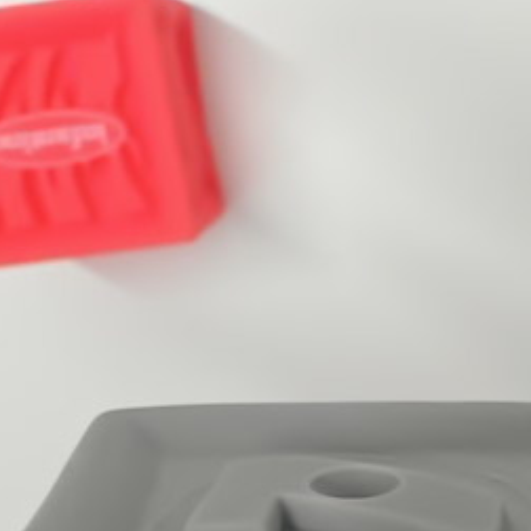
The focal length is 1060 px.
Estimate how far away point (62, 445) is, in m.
0.31
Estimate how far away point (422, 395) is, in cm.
30.3
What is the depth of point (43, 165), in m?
0.24
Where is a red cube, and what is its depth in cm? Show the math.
Location: (60, 108)
Edges: (42, 3), (85, 254)
Apparent span = sqrt((85 - 42)^2 + (254 - 3)^2) = 255 px
Actual span ≈ 5.3 cm
Depth = focal length * actual span / apparent span = 1060 * 5.3 / 255 = 22.0 cm
